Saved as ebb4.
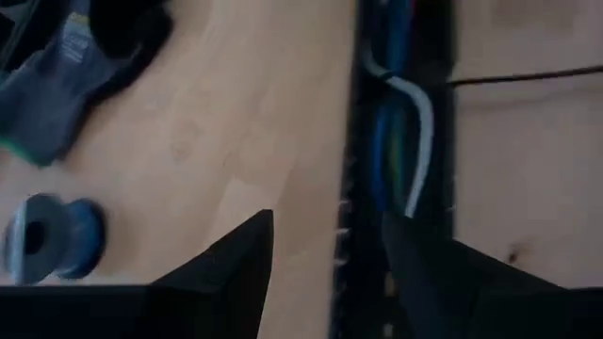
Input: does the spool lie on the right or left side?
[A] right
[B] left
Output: [B] left
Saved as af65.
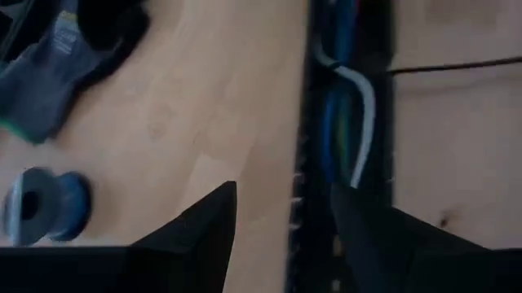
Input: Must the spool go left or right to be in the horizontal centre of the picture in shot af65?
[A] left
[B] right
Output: [B] right
